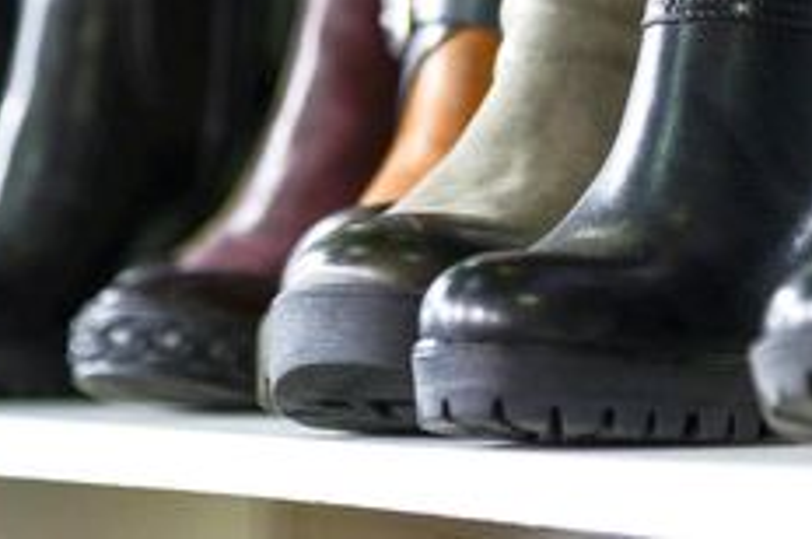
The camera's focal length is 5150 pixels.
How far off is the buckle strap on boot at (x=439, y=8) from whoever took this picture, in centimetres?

219.0 centimetres

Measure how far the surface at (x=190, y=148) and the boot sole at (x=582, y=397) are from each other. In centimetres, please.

82.0 centimetres

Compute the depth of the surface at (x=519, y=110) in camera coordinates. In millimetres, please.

2036 millimetres

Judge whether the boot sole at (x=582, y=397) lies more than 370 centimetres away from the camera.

no

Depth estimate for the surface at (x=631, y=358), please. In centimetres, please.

176.4 centimetres

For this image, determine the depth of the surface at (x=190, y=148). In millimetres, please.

2556 millimetres

